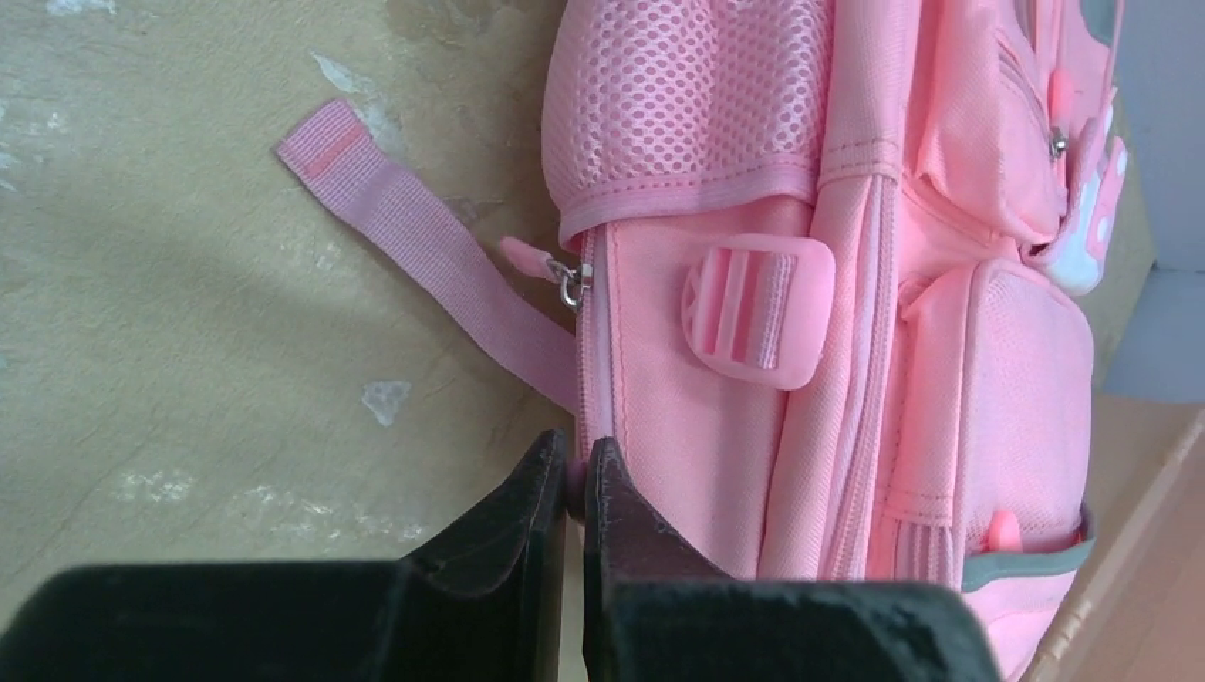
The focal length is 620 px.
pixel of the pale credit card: not in the image
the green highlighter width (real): green highlighter not visible
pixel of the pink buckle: x=753, y=311
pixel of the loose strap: x=427, y=243
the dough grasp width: not in the image
